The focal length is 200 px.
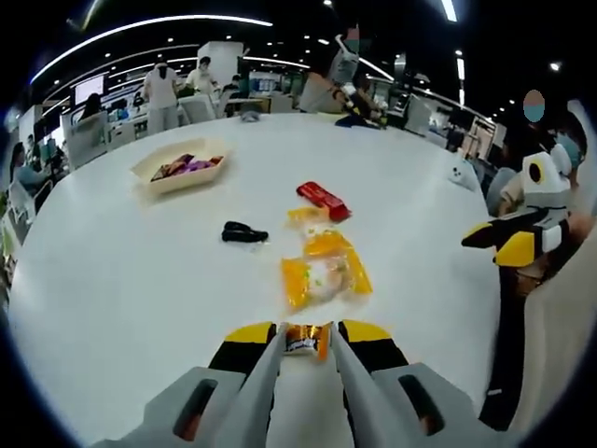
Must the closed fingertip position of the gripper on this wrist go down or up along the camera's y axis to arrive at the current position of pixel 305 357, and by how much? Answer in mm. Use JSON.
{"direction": "down", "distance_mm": 39}

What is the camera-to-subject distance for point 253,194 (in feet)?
0.905

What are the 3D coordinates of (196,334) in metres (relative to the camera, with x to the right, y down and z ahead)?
(-0.081, 0.079, 0.119)

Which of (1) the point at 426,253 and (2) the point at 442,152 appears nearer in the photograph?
(1) the point at 426,253

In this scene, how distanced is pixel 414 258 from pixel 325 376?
6.69 inches

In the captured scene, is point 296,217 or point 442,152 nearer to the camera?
point 296,217

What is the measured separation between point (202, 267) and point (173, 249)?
0.047 m

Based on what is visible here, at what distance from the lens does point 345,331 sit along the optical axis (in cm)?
8.6

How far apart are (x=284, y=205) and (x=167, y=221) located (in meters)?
0.159

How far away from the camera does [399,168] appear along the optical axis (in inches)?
18.62

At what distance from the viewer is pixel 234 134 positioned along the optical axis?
0.555 metres

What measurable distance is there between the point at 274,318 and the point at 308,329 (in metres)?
0.030

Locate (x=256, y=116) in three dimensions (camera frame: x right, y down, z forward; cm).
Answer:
(-20.5, -50.5, 75.5)

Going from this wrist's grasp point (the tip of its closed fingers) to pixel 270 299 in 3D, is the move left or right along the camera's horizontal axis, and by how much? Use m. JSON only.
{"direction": "left", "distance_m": 0.024}

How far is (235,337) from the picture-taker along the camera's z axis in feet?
0.271

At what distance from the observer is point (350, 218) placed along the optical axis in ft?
0.842

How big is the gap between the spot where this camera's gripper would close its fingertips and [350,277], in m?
0.055

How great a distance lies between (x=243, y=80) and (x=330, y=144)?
3594 millimetres

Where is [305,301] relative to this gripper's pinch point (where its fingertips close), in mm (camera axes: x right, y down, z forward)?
(4, 5, 24)

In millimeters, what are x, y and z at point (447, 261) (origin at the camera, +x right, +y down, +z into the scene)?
(191, 42, 210)

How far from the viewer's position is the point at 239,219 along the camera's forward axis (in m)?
0.230

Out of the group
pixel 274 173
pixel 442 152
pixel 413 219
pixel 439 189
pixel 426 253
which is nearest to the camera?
pixel 426 253

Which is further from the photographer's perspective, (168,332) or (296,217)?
(296,217)

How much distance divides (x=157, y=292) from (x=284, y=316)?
0.387ft

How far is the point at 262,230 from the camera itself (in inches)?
8.65

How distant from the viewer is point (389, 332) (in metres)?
0.138

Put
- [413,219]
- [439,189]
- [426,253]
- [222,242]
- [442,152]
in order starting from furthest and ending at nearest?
1. [442,152]
2. [439,189]
3. [413,219]
4. [426,253]
5. [222,242]
